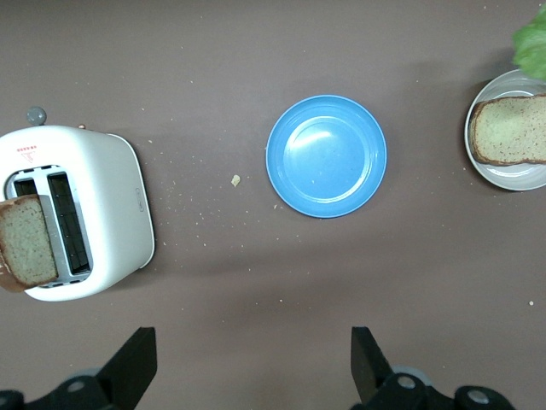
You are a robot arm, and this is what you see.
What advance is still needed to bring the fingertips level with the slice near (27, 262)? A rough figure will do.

207 millimetres

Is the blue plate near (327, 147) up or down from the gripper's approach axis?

up

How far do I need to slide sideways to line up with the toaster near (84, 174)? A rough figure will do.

left: 226 millimetres

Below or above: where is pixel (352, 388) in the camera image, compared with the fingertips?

below

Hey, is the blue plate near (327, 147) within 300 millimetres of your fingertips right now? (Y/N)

N

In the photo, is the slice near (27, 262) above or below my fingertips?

above

